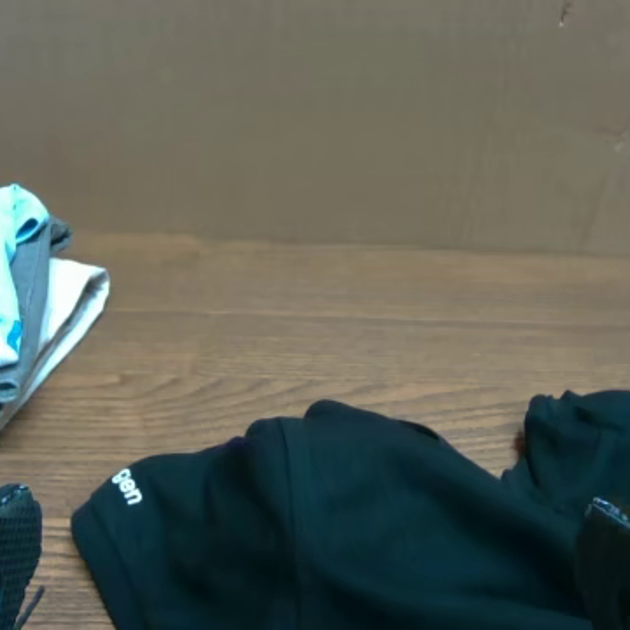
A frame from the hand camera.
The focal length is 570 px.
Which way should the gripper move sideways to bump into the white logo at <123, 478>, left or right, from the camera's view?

left

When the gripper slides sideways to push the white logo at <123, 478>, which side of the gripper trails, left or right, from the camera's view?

right

